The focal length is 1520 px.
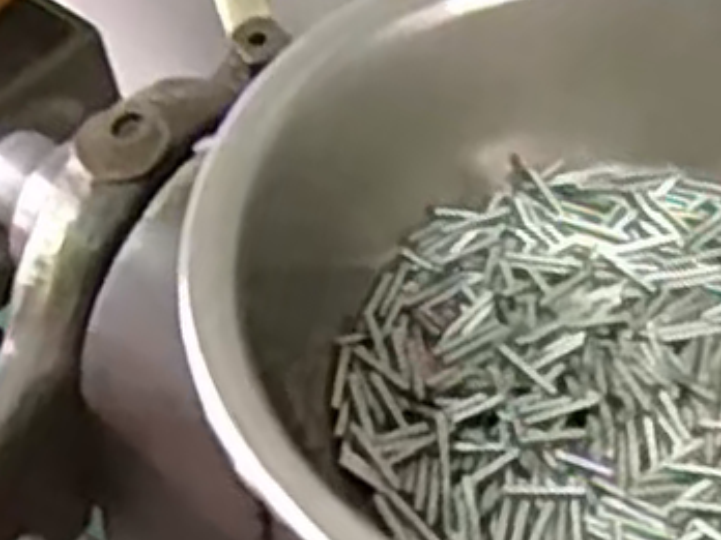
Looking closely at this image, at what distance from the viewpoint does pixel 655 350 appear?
340 millimetres

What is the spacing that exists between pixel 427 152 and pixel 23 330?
0.399 feet

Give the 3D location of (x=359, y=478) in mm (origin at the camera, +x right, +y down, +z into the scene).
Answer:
(0, 45, 326)

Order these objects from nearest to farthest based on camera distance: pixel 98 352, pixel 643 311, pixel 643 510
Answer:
pixel 643 510, pixel 643 311, pixel 98 352

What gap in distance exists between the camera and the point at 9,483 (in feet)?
1.329

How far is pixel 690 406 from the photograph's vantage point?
32.8cm

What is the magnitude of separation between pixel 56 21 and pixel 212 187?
0.580 metres

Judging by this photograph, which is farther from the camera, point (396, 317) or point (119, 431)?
point (119, 431)

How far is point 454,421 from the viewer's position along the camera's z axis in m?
0.333

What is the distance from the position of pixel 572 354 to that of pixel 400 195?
0.060 metres

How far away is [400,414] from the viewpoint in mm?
336

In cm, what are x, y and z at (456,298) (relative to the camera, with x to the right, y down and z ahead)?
(2.2, 0.7, 35.1)

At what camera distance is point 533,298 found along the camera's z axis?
0.347 meters

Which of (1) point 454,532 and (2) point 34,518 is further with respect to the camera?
(2) point 34,518

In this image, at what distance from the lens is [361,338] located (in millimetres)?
348

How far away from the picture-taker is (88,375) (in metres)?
0.396

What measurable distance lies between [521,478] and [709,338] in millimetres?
58

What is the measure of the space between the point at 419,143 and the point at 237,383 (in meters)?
0.107

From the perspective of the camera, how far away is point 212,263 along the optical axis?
29.7 centimetres

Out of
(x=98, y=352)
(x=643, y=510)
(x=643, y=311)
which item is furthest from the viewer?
(x=98, y=352)

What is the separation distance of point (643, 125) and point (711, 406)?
7.1cm

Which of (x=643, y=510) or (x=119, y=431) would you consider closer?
(x=643, y=510)

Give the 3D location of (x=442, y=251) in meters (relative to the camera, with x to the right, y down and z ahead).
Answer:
(0.020, -0.004, 0.363)
